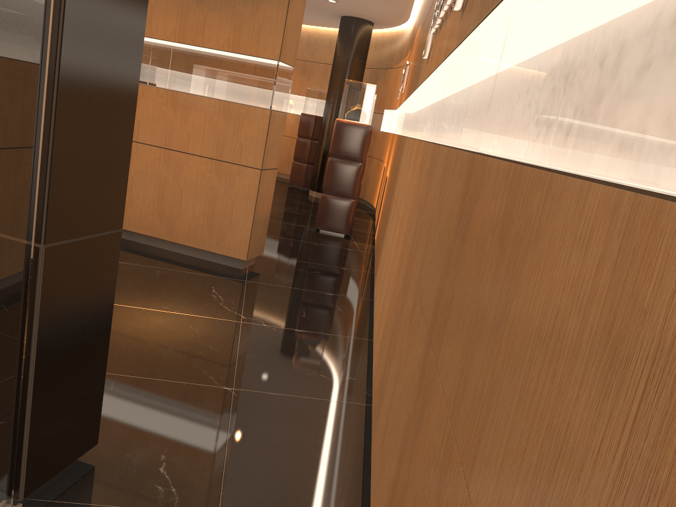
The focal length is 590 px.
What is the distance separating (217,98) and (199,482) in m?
3.61

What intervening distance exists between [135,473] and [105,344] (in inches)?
20.6

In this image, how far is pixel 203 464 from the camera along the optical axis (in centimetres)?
241

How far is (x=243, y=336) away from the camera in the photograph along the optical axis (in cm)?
382

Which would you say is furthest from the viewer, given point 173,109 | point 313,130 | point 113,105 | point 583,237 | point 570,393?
point 313,130

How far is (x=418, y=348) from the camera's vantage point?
178 cm

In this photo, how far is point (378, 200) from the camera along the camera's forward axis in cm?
965

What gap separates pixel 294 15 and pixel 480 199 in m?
4.16

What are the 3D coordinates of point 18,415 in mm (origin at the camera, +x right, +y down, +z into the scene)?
(-1018, 516, 1862)

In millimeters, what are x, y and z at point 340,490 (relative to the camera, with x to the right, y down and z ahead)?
(10, 979, 2421)

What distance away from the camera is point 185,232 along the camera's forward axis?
211 inches

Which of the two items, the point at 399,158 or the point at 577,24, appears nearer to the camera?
the point at 577,24

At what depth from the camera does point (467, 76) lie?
1.97m

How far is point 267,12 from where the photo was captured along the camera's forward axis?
15.9 feet

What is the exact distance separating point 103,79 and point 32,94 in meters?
0.29

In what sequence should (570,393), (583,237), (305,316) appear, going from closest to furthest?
(570,393), (583,237), (305,316)

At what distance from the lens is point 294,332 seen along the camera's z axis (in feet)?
13.3

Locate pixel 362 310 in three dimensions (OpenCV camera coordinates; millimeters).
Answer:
(199, 472, 4844)

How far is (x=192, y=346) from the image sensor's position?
3508mm

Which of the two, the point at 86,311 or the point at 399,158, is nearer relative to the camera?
the point at 86,311

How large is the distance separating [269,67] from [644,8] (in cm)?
456

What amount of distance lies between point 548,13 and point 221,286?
3.98m
